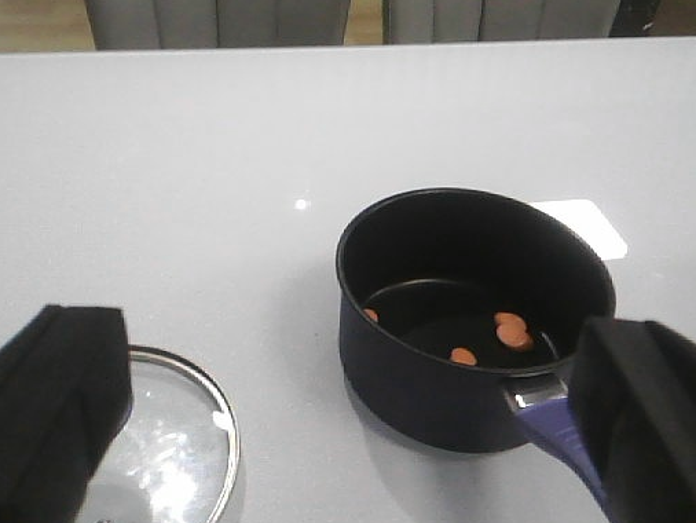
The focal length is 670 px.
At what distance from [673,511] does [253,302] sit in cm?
44.5

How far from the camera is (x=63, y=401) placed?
8.5 cm

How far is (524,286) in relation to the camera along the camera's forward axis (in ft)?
1.60

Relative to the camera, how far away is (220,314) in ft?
1.64

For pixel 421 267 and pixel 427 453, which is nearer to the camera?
pixel 427 453

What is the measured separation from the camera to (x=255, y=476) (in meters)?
0.41

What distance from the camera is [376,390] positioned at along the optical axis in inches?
16.34

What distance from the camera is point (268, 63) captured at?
82.9 cm

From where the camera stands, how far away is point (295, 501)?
15.57 inches

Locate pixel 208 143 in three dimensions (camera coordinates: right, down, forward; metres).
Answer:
(-0.142, -0.119, 0.678)

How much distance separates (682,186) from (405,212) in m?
0.34

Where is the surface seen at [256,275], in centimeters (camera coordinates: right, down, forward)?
(-7.2, 1.1, 53.2)

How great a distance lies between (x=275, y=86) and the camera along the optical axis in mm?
783

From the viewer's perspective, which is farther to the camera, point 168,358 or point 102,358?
point 168,358

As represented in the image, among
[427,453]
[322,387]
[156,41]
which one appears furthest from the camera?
[156,41]

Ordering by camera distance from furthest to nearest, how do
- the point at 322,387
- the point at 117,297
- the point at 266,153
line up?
1. the point at 266,153
2. the point at 117,297
3. the point at 322,387

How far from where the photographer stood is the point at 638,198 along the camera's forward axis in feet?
2.11

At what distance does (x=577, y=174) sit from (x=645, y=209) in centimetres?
7.5

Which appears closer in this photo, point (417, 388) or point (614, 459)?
point (614, 459)

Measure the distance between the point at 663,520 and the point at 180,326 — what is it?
438 millimetres

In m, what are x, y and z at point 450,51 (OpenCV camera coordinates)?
(0.138, -0.282, 0.890)

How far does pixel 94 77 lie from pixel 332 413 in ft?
1.75

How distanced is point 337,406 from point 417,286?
121 millimetres
